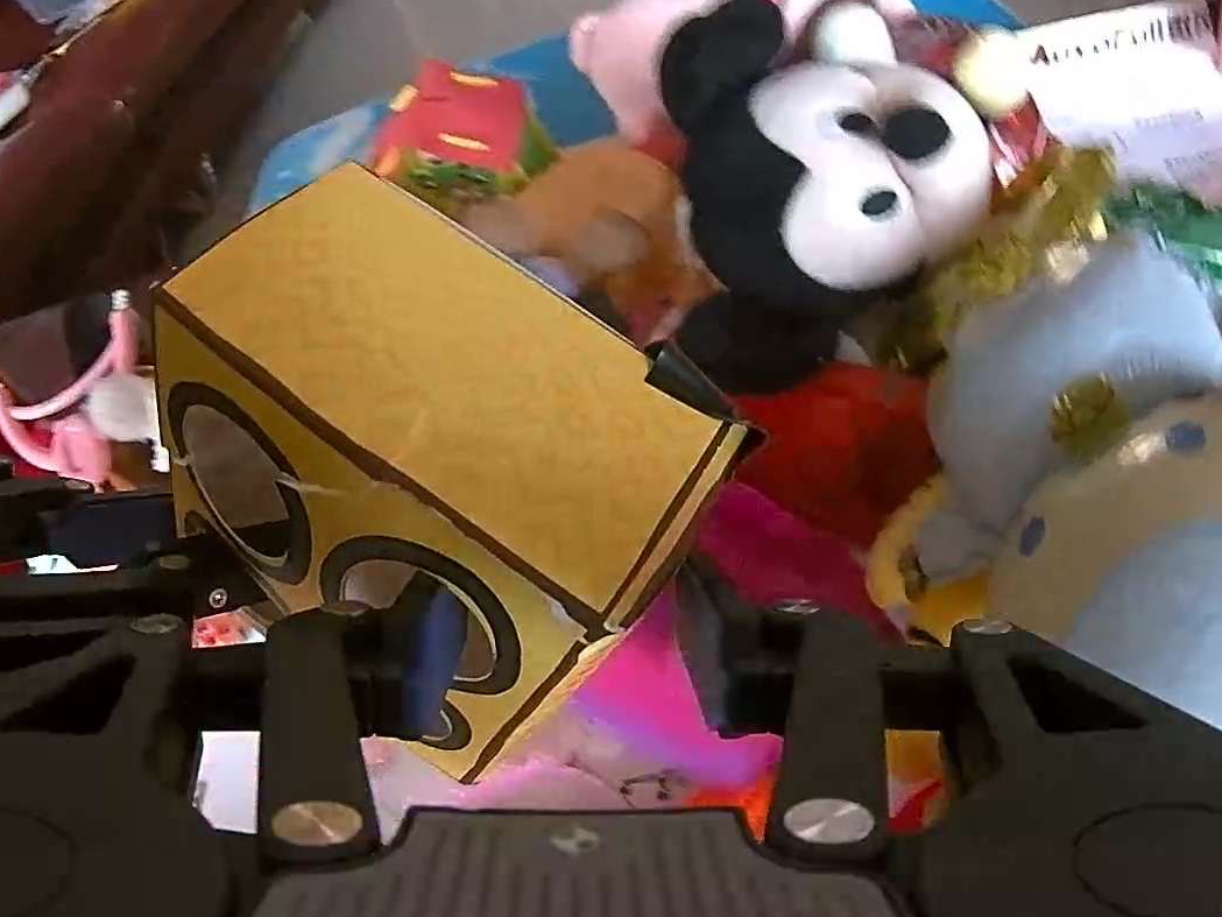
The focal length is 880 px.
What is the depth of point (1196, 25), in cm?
39.6
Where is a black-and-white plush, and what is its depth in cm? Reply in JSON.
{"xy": [826, 182], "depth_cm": 26.1}
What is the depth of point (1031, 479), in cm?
20.1
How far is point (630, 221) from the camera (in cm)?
35.8
